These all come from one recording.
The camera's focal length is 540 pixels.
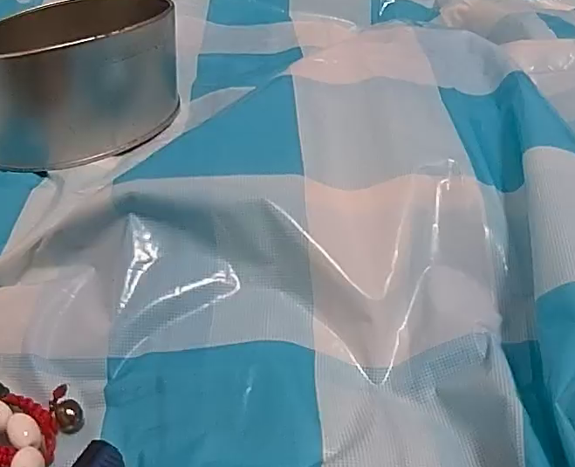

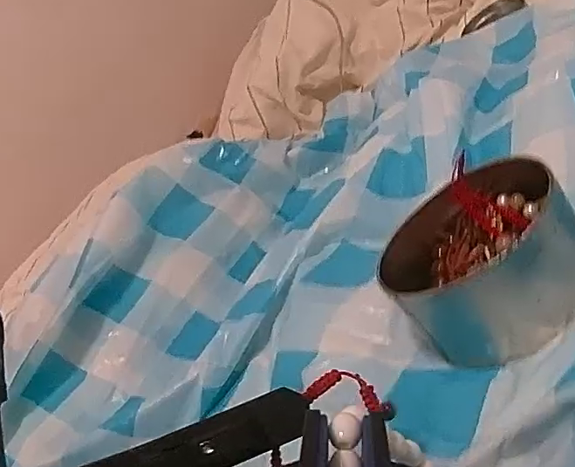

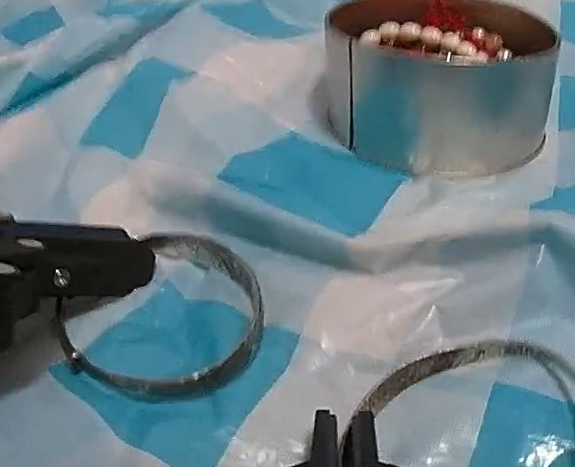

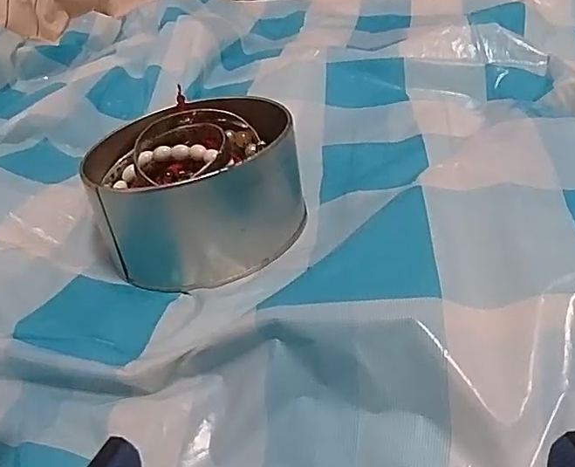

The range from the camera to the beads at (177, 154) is 25 centimeters.
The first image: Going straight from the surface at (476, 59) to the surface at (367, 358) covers 14 centimeters.
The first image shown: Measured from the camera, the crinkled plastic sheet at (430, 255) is 14 centimeters away.
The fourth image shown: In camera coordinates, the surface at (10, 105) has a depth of 51 centimeters.
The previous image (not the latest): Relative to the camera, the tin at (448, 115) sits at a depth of 18 centimeters.
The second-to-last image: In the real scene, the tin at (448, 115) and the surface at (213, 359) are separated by 12 centimeters, point to point.
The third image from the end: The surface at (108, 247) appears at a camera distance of 50 centimeters.
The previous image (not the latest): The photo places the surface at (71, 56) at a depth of 29 centimeters.
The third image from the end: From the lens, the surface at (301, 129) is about 81 centimeters away.
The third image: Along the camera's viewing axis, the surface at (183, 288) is 17 centimeters out.
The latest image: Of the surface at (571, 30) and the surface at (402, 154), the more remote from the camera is the surface at (571, 30).
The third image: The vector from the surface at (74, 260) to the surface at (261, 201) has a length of 7 centimeters.
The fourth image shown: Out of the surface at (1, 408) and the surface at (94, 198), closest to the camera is the surface at (1, 408).
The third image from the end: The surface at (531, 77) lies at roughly 42 centimeters from the camera.
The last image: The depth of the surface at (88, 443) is 16 centimeters.
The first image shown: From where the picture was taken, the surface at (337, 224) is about 14 centimeters away.
